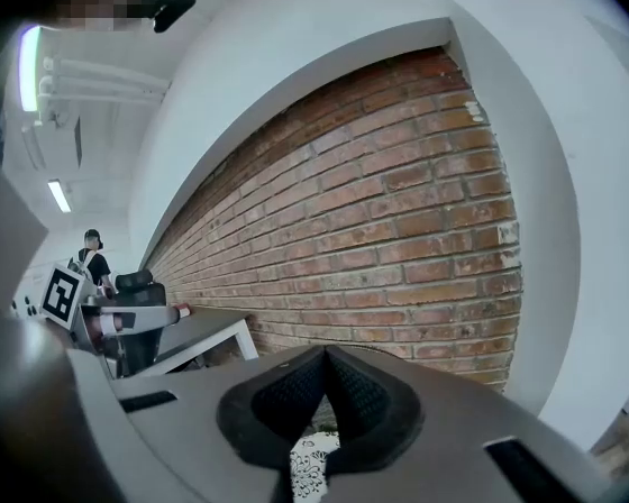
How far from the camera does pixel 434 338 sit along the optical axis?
0.369 metres

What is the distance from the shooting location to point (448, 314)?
34.7cm

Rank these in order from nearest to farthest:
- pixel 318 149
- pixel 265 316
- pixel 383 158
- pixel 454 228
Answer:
1. pixel 454 228
2. pixel 383 158
3. pixel 318 149
4. pixel 265 316

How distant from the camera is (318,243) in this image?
0.526 m

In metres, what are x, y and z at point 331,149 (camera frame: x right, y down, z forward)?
(0.048, -0.303, 0.465)

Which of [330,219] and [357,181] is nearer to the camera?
[357,181]

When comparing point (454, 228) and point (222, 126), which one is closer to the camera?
point (454, 228)

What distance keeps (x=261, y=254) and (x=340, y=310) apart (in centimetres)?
38.0

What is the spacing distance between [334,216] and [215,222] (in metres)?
0.679

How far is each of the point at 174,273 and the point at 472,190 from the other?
2.065 metres

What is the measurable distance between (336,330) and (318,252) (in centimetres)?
27.2

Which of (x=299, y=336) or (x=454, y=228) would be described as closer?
(x=454, y=228)

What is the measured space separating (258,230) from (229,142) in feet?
1.211

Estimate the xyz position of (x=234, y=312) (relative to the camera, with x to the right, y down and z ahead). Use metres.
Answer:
(-0.403, 0.299, 0.776)

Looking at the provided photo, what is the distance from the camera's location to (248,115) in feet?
1.527

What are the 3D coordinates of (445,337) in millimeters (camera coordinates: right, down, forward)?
(356, 232, 352)

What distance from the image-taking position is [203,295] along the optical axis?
3.439 ft

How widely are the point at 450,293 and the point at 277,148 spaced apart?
0.709 m

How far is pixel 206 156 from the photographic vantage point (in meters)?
0.604

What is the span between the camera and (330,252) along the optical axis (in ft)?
1.674

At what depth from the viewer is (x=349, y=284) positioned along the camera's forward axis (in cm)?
48.7

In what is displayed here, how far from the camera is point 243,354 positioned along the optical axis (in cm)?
71.7

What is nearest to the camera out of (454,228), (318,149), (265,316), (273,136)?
(454,228)
